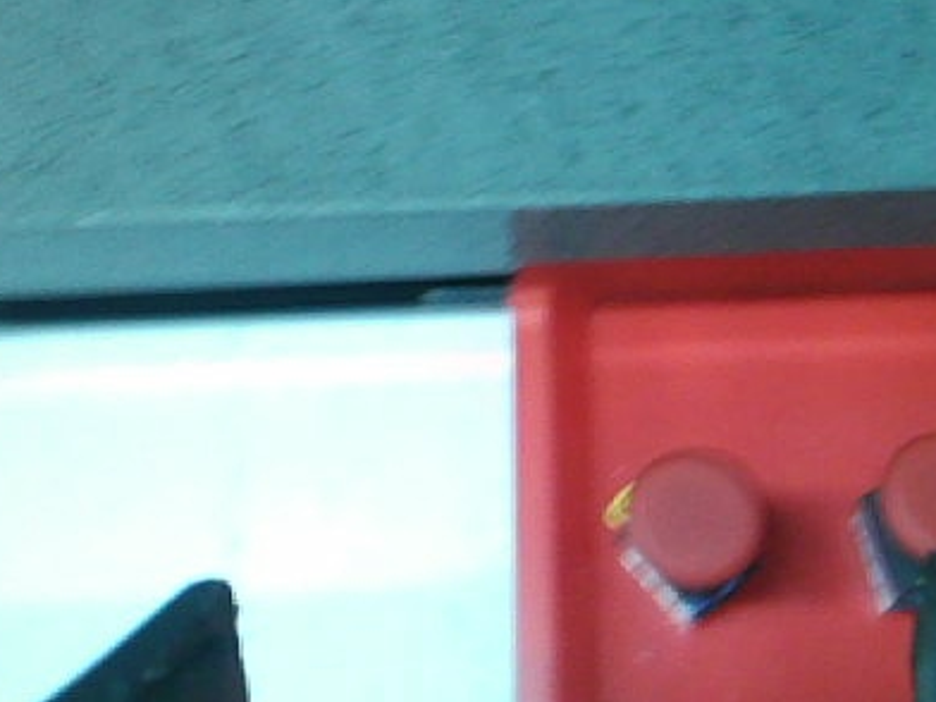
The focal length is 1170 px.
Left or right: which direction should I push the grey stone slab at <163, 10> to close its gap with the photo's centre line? right
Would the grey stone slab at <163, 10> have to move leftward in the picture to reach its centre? no
